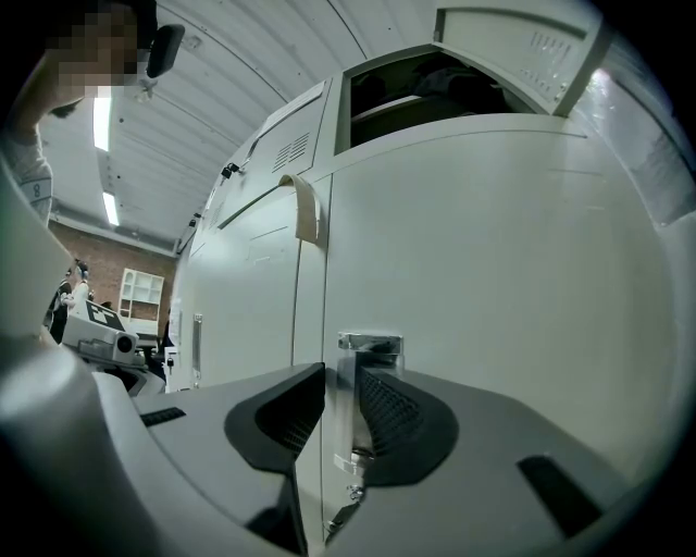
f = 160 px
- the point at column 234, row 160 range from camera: 43.0 cm
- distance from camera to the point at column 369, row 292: 10.2 cm
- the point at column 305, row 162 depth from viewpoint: 17.7 cm
